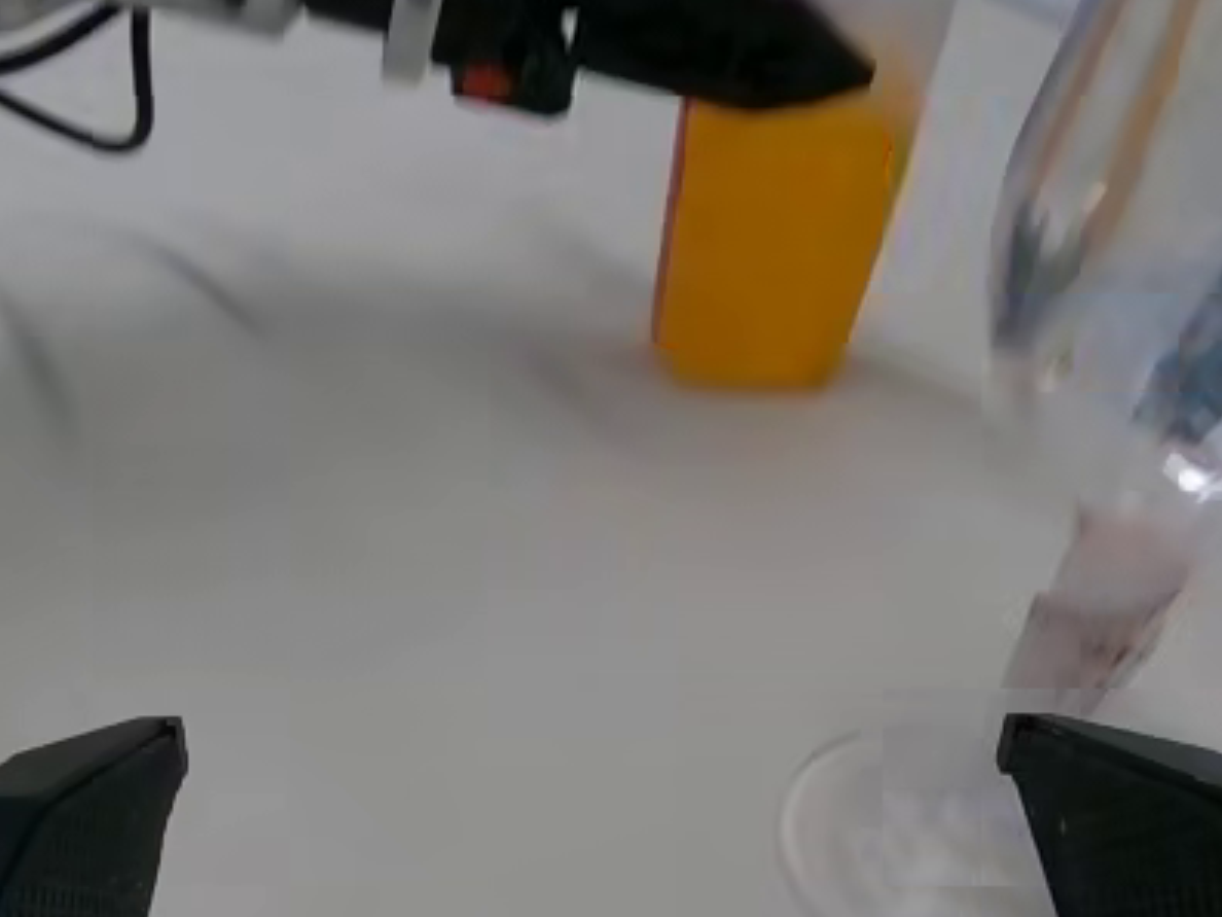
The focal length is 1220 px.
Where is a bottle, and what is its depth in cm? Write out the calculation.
Location: (739, 291)
Edge pixels: (683, 109), (909, 160)
Size in the image = sqrt((909 - 683)**2 + (160 - 109)**2) = 232 px
Real size ~ 6.2 cm
Distance from the camera = focal length * real size / size in the image = 1220 * 6.2 / 232 = 32.6 cm
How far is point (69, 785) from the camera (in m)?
0.081
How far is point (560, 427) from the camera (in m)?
0.313
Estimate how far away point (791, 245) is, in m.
0.318
